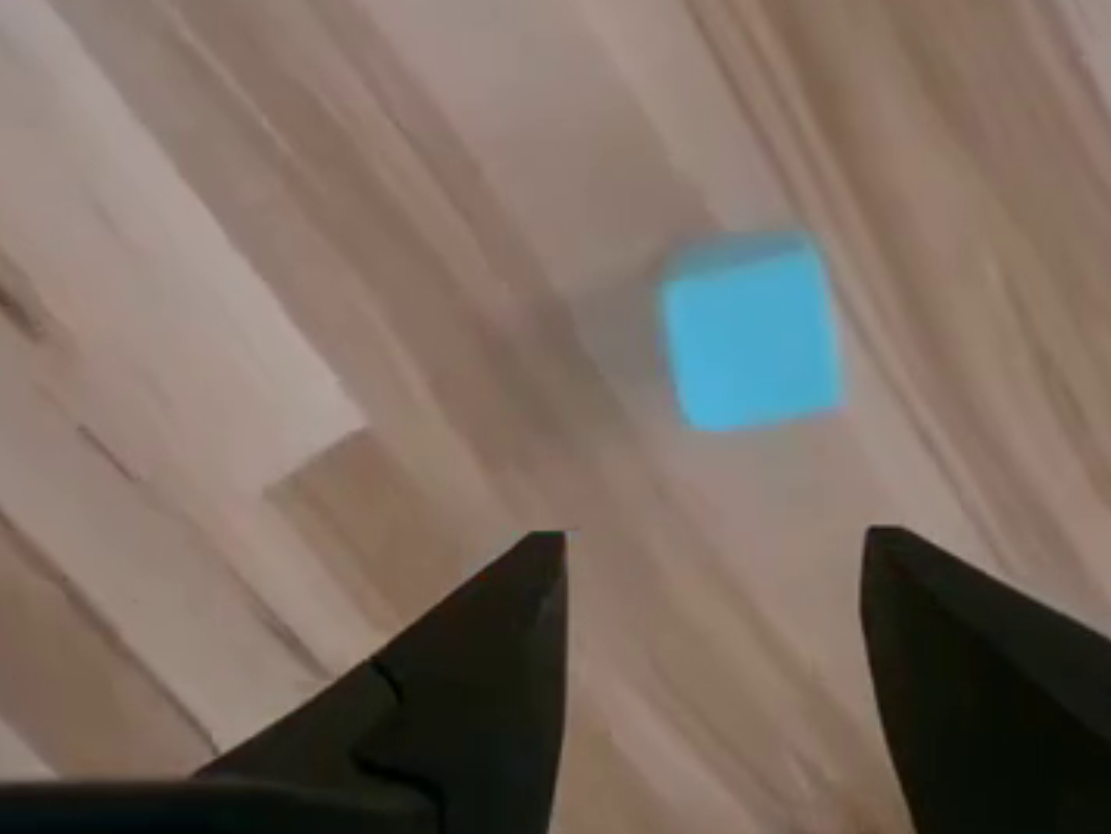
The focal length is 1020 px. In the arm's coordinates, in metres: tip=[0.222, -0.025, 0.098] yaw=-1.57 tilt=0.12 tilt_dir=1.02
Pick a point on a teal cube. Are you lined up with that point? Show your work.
Teal cube: at (744, 335)
Where the gripper would land: (734, 369)
Gap right in the image ≈ 0.001 m
Gap up in the image ≈ 0.006 m
Image right, in the arm's axes = (cos(yaw), sin(yaw)) = (cos(-1.57), sin(-1.57)) = (0.001, -1.000)
Image up, in the arm's axes = (-sin(yaw), cos(yaw)) = (1.000, 0.001)
Move = gap right · image right + gap up · image up = 0.001 · (0.001, -1.000) + 0.006 · (1.000, 0.001) = (0.006, -0.001) m
New position = tip + move = (0.222, -0.025) + (0.006, -0.001) = (0.228, -0.026) m
Distance to move = √(0.006² + (-0.001)²) = 0.006 m
Lined up (within 0.02 m)? 0.006 < 0.02, so yes
